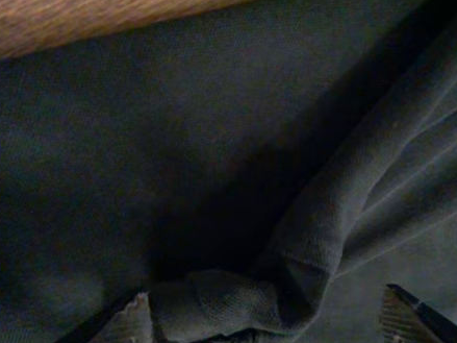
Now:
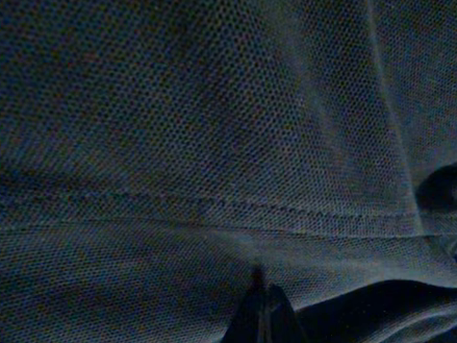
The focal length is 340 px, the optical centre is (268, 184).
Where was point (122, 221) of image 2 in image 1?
out of view
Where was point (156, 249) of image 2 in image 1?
out of view
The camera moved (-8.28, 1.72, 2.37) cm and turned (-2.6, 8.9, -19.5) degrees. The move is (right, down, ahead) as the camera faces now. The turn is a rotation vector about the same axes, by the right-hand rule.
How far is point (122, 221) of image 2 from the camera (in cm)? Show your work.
In image 1: out of view, so can't triangulate
Depth by eye ≈ 7.3 cm
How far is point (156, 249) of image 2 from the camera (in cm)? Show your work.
In image 1: out of view, so can't triangulate
Depth by eye ≈ 8.1 cm
